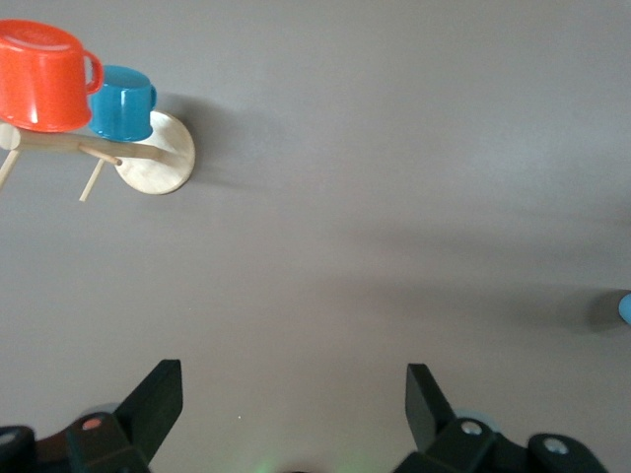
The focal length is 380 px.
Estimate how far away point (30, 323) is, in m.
0.673
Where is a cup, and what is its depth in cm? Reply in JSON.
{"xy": [44, 91], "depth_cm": 32.5}
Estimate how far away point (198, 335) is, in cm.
67.0
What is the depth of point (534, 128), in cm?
59.7
